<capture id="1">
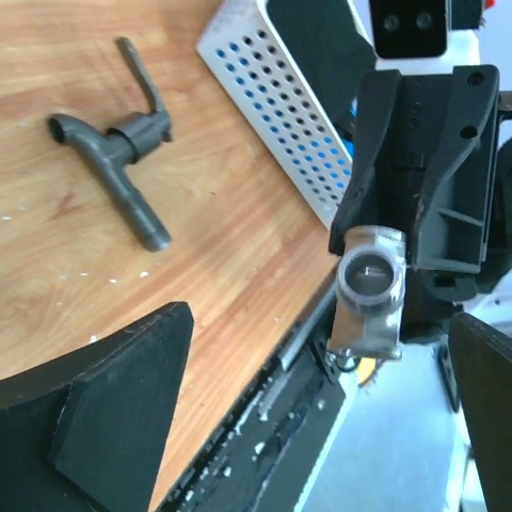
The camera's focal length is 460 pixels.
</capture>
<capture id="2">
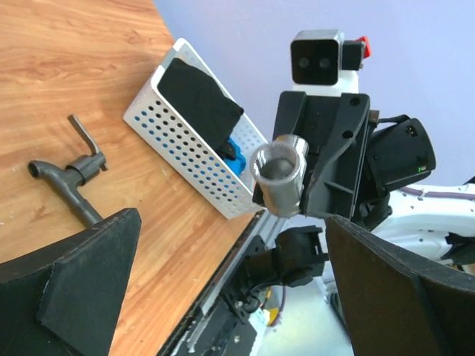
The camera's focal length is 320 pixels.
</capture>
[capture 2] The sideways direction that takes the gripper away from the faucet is right.
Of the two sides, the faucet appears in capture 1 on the left.
